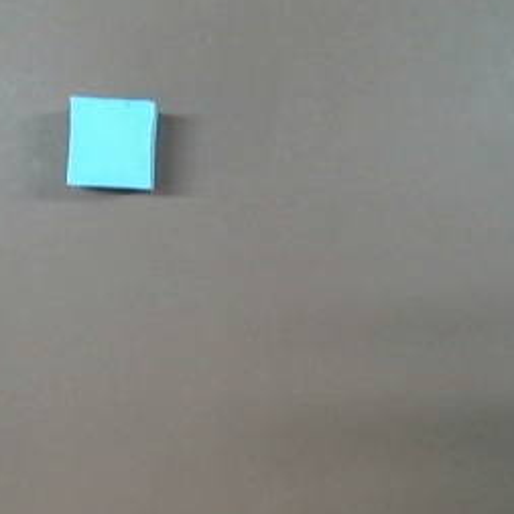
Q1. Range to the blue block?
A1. Depth: 544 mm.

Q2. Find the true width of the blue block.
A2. Just about 59 mm.

